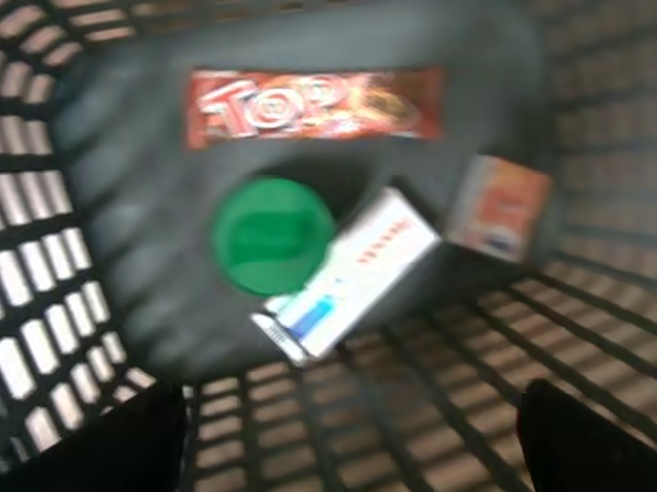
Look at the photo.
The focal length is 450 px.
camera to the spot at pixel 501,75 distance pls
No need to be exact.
34 cm
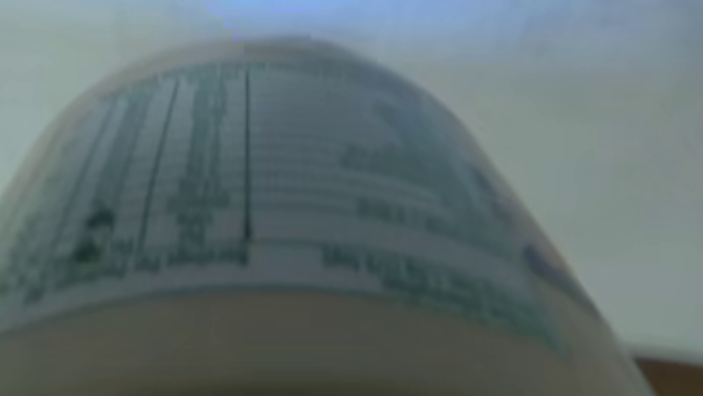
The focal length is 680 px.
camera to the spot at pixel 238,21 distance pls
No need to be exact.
16 cm
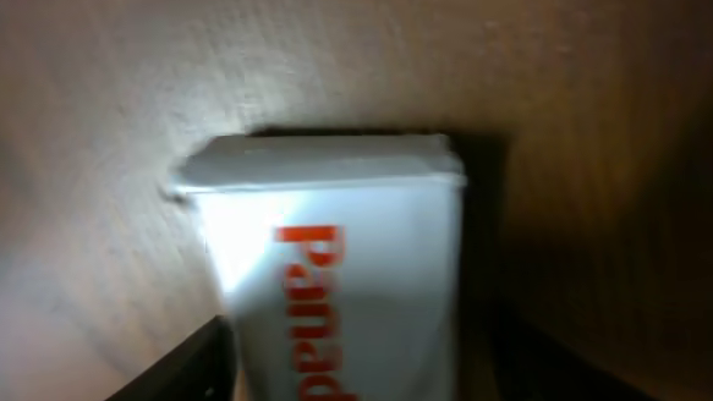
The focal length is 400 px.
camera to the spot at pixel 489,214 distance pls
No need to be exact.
8 cm
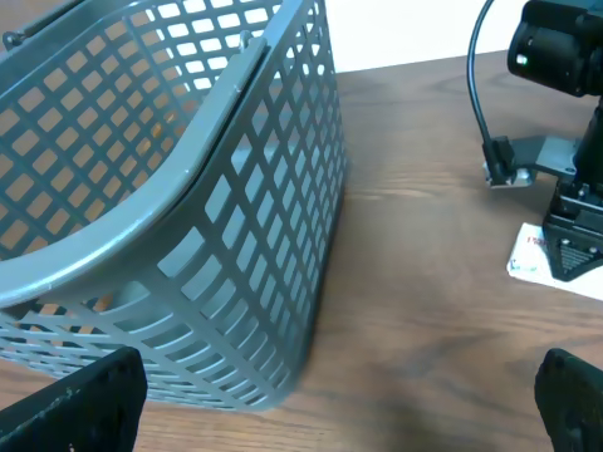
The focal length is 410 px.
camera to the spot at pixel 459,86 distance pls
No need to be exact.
62 cm
